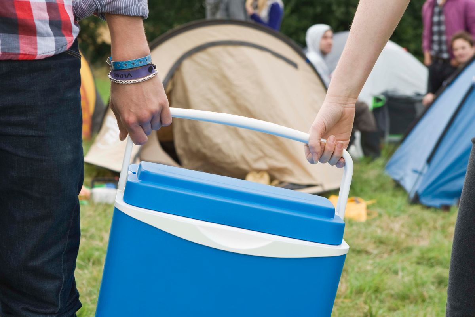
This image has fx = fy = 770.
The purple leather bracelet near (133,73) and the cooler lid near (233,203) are 25.3 centimetres apart.
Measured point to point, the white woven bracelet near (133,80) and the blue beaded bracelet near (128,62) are 2.8 centimetres apart.
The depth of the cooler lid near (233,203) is 118.1 centimetres.
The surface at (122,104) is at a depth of 119.5 centimetres.
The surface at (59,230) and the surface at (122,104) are 22.1 centimetres apart.
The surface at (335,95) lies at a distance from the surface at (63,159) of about 44.5 centimetres.
